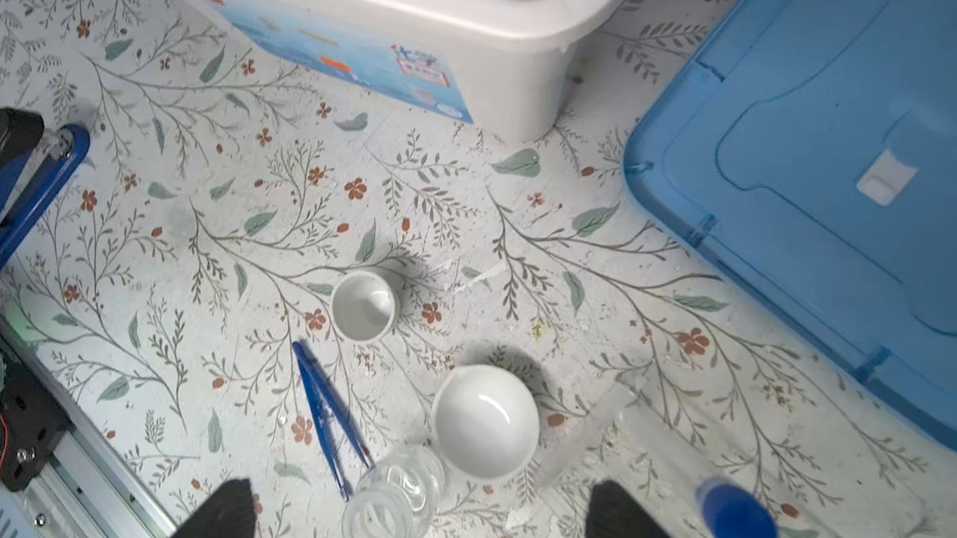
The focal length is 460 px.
Query: Estimate the distance between the camera and the smaller white dish.
Result: Approx. 12.7 inches
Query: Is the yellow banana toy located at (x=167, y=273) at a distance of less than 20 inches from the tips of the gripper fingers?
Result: Not in the image
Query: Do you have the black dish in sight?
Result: No
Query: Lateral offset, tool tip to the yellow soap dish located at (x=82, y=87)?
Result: Not in frame
